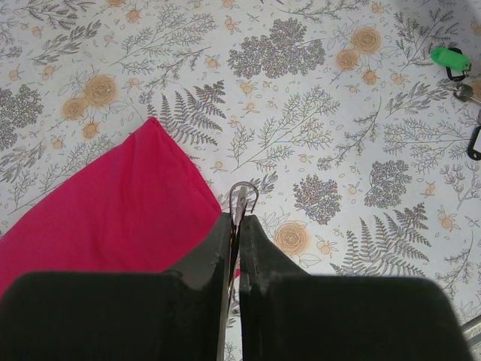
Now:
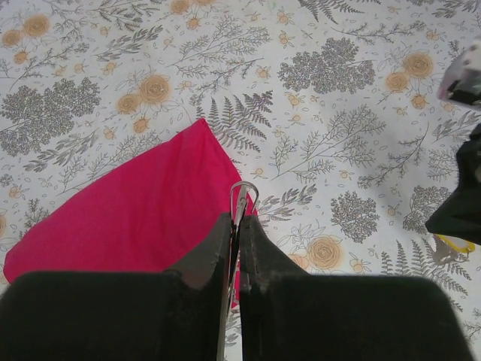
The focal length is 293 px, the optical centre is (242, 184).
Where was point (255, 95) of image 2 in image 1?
[206, 86]
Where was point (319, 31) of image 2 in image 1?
[266, 14]
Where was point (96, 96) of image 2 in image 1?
[38, 104]
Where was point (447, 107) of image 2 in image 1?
[397, 81]
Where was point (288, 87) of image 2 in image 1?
[239, 75]
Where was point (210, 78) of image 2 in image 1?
[158, 73]
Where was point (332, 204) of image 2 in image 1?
[294, 189]
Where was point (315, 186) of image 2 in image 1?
[276, 173]
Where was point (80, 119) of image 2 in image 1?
[23, 131]
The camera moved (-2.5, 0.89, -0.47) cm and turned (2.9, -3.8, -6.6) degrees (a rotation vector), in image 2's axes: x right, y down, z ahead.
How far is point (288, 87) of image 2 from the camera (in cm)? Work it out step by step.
Same point in image 1: (239, 75)
Lens distortion: small
Without the rotation = (239, 75) rotated by (-2.9, 3.8, 6.6) degrees = (270, 93)
Disparity in x = 270 − 288 = -18 px
Pixels from centre = 270 − 242 = 28 px
Depth = (focal length × move right − pixels from centre × move ahead) / disparity = (293 × (-2.5) − 28 × (-0.47)) / (-18) = (-732.5 − (-13.16)) / (-18) = -719.34 / (-18) = 40.0 cm
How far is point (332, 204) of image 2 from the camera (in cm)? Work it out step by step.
Same point in image 1: (294, 189)
Lens distortion: small
Without the rotation = (294, 189) rotated by (-2.9, 3.8, 6.6) degrees = (313, 211)
Disparity in x = 313 − 332 = -19 px
Pixels from centre = 313 − 242 = 71 px
Depth = (focal length × move right − pixels from centre × move ahead) / disparity = (293 × (-2.5) − 71 × (-0.47)) / (-19) = (-732.5 − (-33.37)) / (-19) = -699.13 / (-19) = 36.8 cm
